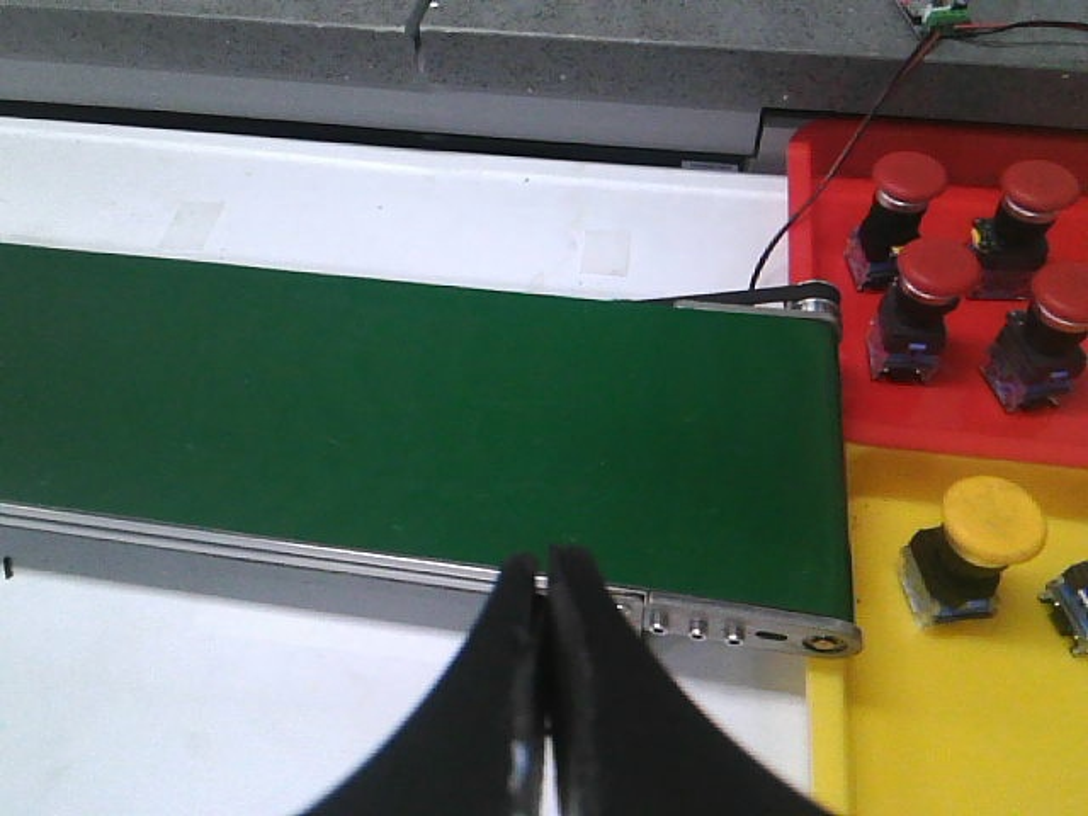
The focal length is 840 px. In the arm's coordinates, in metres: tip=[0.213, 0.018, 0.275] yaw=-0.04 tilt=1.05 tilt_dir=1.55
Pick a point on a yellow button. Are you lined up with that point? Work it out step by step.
Yellow button: at (995, 526)
Spot straight below the gripper: below the image
Error right in the image ≈ 0.162 m
Error up in the image ≈ 0.115 m
Image right, in the arm's axes = (cos(yaw), sin(yaw)) = (cos(-0.04), sin(-0.04)) = (0.999, -0.040)
Image up, in the arm's axes = (-sin(yaw), cos(yaw)) = (0.040, 0.999)
Move = error right × image right + error up × image up = 0.162 × (0.999, -0.040) + 0.115 × (0.040, 0.999) = (0.166, 0.108) m
Goal = tip + move = (0.213, 0.018) + (0.166, 0.108) = (0.379, 0.126) m
Distance to move = √(0.166² + 0.108²) = 0.198 m
Lined up (within 0.02 m)? 0.198 ≥ 0.02, so no
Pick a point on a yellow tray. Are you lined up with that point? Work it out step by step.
Yellow tray: at (957, 718)
Spot straight below the gripper: below the image
Error right in the image ≈ 0.157 m
Error up in the image ≈ 0.068 m
Image right, in the arm's axes = (cos(yaw), sin(yaw)) = (cos(-0.04), sin(-0.04)) = (0.999, -0.040)
Image up, in the arm's axes = (-sin(yaw), cos(yaw)) = (0.040, 0.999)
Move = error right × image right + error up × image up = 0.157 × (0.999, -0.040) + 0.068 × (0.040, 0.999) = (0.160, 0.062) m
Goal = tip + move = (0.213, 0.018) + (0.160, 0.062) = (0.373, 0.080) m
Distance to move = √(0.160² + 0.062²) = 0.172 m
Lined up (within 0.02 m)? 0.172 ≥ 0.02, so no
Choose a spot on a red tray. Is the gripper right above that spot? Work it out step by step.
Red tray: at (954, 415)
Spot straight below the gripper: below the image
Error right in the image ≈ 0.201 m
Error up in the image ≈ 0.220 m
Image right, in the arm's axes = (cos(yaw), sin(yaw)) = (cos(-0.04), sin(-0.04)) = (0.999, -0.040)
Image up, in the arm's axes = (-sin(yaw), cos(yaw)) = (0.040, 0.999)
Move = error right × image right + error up × image up = 0.201 × (0.999, -0.040) + 0.220 × (0.040, 0.999) = (0.210, 0.212) m
Goal = tip + move = (0.213, 0.018) + (0.210, 0.212) = (0.423, 0.230) m
Distance to move = √(0.210² + 0.212²) = 0.298 m
Lined up (within 0.02 m)? 0.298 ≥ 0.02, so no
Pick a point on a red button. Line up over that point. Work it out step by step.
Red button: at (912, 177)
Spot straight below the gripper: below the image
Error right in the image ≈ 0.185 m
Error up in the image ≈ 0.318 m
Image right, in the arm's axes = (cos(yaw), sin(yaw)) = (cos(-0.04), sin(-0.04)) = (0.999, -0.040)
Image up, in the arm's axes = (-sin(yaw), cos(yaw)) = (0.040, 0.999)
Move = error right × image right + error up × image up = 0.185 × (0.999, -0.040) + 0.318 × (0.040, 0.999) = (0.198, 0.310) m
Goal = tip + move = (0.213, 0.018) + (0.198, 0.310) = (0.411, 0.328) m
Distance to move = √(0.198² + 0.310²) = 0.368 m
Lined up already (within 0.02 m)? 0.368 ≥ 0.02, so no
